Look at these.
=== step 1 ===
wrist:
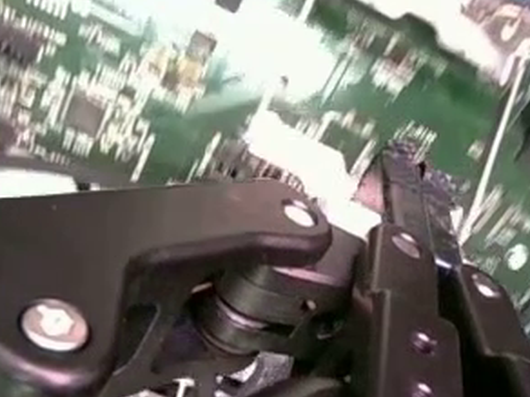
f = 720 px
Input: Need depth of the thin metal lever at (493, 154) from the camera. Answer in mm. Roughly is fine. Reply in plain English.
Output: Around 220mm.
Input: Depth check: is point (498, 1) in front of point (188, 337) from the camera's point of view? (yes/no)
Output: no
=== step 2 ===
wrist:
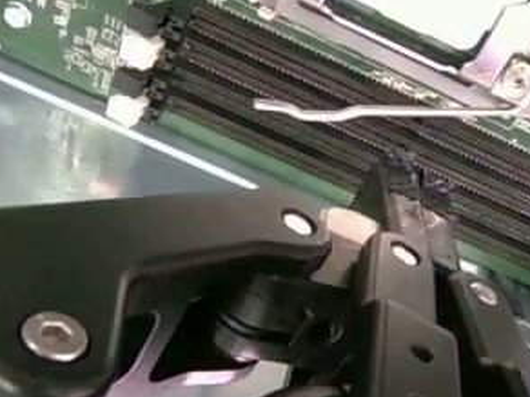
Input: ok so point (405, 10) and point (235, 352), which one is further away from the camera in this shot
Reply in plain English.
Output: Point (405, 10) is deeper.
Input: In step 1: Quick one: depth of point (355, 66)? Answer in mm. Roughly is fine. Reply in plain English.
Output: About 213mm from the camera.
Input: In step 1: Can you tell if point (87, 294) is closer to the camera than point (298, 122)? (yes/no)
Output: yes
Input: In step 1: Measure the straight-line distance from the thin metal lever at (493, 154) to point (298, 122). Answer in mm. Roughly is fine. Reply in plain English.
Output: Best guess: 61mm.
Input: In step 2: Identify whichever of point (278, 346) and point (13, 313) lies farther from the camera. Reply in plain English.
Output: I think point (278, 346).
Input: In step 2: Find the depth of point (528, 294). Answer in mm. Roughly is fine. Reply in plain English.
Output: I'd say 233mm.
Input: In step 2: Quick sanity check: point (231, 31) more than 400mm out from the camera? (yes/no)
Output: no
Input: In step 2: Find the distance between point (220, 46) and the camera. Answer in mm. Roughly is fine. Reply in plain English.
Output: 207mm from the camera.
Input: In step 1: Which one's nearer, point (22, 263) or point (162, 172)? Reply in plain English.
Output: Point (22, 263) is closest.
